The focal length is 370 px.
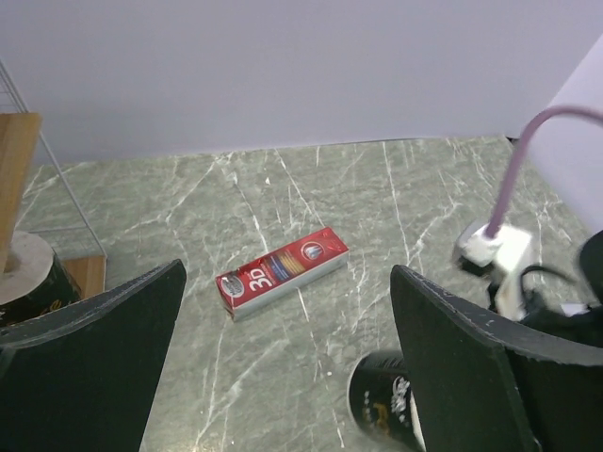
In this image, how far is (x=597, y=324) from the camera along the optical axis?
0.797 feet

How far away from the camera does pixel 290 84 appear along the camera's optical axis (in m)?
0.649

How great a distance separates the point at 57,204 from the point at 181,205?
195 millimetres

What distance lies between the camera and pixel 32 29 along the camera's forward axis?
1.613ft

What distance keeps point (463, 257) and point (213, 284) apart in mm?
370

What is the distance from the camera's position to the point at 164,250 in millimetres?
566

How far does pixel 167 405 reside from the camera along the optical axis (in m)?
0.435

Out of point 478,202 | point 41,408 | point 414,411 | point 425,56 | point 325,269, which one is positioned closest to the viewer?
point 41,408

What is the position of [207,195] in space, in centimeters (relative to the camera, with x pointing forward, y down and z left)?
(64.6, -5.8, 16.2)

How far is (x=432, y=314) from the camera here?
10.2 cm

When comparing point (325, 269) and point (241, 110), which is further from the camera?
point (241, 110)

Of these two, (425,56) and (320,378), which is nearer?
(320,378)

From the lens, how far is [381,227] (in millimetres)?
650

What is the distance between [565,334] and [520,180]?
2.070 feet

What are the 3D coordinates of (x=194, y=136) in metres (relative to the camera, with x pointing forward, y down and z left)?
(0.688, -0.173, 0.197)

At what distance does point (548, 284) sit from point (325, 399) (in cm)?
43.7

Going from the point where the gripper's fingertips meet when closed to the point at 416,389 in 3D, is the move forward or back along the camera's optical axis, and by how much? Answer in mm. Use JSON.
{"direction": "back", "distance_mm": 33}

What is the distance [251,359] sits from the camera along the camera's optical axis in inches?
18.92

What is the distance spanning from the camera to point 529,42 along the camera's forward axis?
0.689 meters

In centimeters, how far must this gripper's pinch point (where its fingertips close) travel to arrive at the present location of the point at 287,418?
36.2

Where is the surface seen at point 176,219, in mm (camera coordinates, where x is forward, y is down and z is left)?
(604, -14, 203)

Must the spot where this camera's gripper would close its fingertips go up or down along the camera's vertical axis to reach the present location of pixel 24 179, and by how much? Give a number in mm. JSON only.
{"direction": "up", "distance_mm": 59}

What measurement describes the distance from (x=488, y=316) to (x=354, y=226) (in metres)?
0.554

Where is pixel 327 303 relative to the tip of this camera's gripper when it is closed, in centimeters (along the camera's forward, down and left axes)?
(39.6, 9.4, -4.6)

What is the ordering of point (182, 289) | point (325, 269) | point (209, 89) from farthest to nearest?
point (209, 89) → point (325, 269) → point (182, 289)

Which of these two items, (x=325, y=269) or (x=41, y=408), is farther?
(x=325, y=269)

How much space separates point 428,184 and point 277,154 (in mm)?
307
